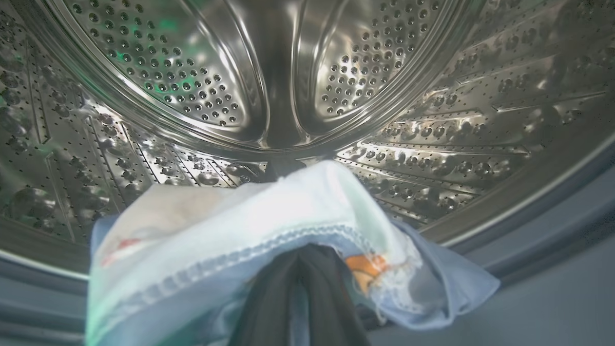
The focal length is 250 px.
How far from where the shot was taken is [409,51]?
0.349m

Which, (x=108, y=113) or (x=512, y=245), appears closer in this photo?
(x=512, y=245)

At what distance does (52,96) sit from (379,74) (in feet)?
1.281

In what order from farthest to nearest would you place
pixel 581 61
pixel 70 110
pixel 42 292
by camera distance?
1. pixel 70 110
2. pixel 581 61
3. pixel 42 292

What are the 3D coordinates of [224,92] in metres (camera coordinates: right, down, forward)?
(-0.117, -0.112, 0.359)

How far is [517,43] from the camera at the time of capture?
252 mm

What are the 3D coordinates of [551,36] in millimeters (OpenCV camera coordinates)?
(223, -126, 226)

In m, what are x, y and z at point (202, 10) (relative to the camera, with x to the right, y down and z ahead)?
(-0.121, -0.187, 0.294)

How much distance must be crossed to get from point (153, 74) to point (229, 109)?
4.14 inches

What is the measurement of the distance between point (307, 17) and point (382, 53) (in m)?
0.112

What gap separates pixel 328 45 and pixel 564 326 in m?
0.345

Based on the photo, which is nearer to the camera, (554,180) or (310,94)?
(554,180)

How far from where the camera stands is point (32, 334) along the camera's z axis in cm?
8.9

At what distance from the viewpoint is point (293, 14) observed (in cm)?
30.1

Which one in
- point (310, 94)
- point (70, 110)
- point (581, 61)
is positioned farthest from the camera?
point (310, 94)

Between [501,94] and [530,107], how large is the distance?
0.035 metres

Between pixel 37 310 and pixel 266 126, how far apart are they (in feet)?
1.070

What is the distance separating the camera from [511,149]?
22.8 centimetres

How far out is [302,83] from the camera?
1.178 feet

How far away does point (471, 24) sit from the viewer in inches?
12.03

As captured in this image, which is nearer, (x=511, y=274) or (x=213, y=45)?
(x=511, y=274)

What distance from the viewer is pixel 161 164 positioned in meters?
0.321

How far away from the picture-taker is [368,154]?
36.5cm
